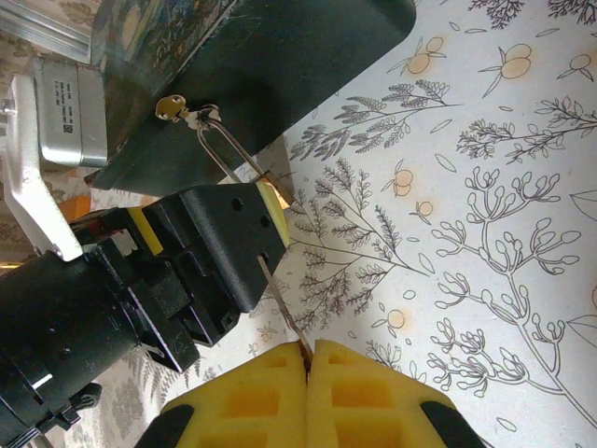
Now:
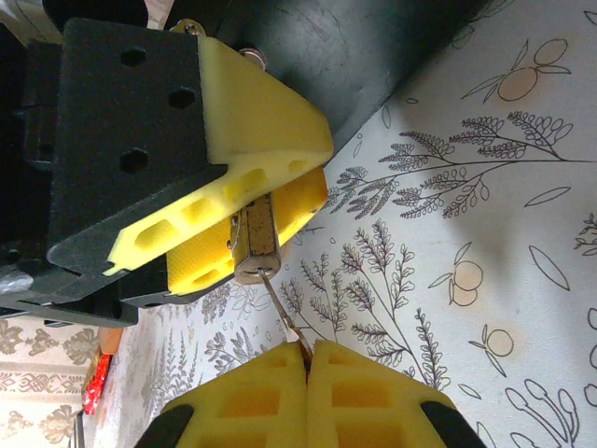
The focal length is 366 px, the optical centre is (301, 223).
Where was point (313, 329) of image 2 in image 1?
[301, 242]
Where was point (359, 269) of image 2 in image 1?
[331, 192]
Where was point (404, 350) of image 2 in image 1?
[370, 232]
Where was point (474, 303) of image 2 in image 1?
[409, 192]
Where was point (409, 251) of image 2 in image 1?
[365, 172]
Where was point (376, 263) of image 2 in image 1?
[343, 186]
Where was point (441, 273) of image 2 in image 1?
[387, 180]
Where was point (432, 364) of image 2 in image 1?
[389, 233]
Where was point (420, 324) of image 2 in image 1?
[378, 213]
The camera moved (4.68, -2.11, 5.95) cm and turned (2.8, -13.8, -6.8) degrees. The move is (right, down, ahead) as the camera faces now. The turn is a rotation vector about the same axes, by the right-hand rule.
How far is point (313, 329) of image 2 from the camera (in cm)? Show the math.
In image 1: (301, 242)
Lens distortion: small
Corrected for the turn = (301, 242) rotated by (-2.8, 13.8, 6.8) degrees = (387, 266)
Disparity in x = 387 − 313 = 74 px
Pixels from centre = 387 − 301 = 86 px
Depth = (focal length × move right − pixels from centre × move ahead) ÷ disparity = (366 × 4.68 − 86 × 5.95) ÷ 74 = (1712.88 − 511.7) ÷ 74 = 1201.18 ÷ 74 = 16.2 cm
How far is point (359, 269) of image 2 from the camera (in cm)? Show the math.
In image 1: (331, 192)
Lens distortion: small
Corrected for the turn = (331, 192) rotated by (-2.8, 13.8, 6.8) degrees = (426, 218)
Disparity in x = 426 − 359 = 67 px
Pixels from centre = 426 − 301 = 125 px
Depth = (focal length × move right − pixels from centre × move ahead) ÷ disparity = (366 × 4.68 − 125 × 5.95) ÷ 67 = (1712.88 − 743.75) ÷ 67 = 969.13 ÷ 67 = 14.5 cm
